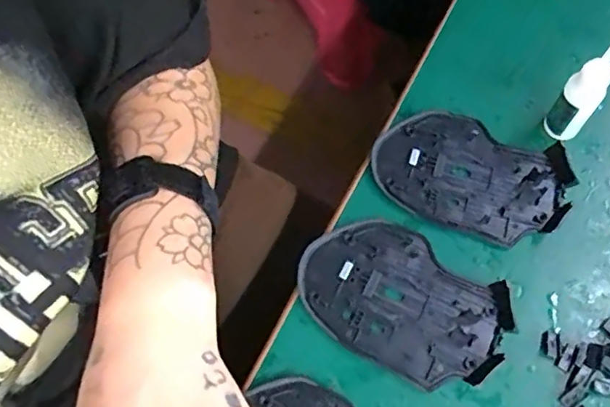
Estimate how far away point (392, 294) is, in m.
0.294
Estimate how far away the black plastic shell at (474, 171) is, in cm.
32.7
